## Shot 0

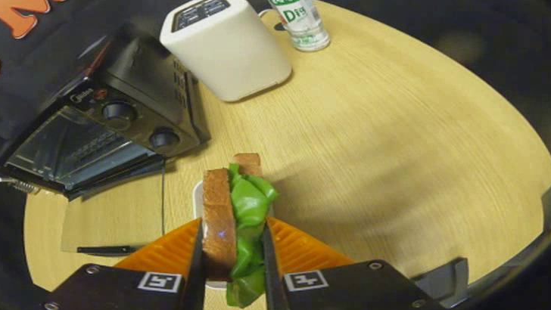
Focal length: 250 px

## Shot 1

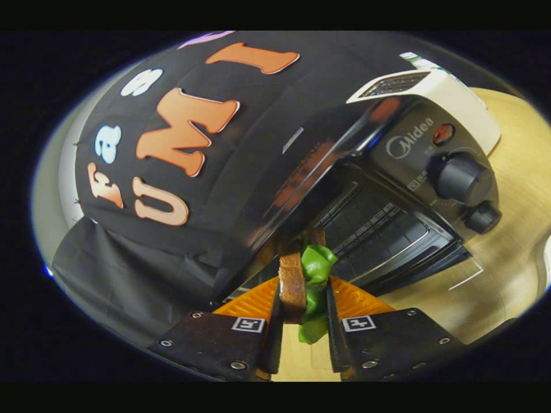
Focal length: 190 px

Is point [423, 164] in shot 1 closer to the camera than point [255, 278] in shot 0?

Yes

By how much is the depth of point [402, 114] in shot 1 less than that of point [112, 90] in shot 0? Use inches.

5

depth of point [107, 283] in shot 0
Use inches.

2

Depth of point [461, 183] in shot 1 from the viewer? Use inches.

2

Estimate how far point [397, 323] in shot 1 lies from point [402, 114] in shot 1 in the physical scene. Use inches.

4

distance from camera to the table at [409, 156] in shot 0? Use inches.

9

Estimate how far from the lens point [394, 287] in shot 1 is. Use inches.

7

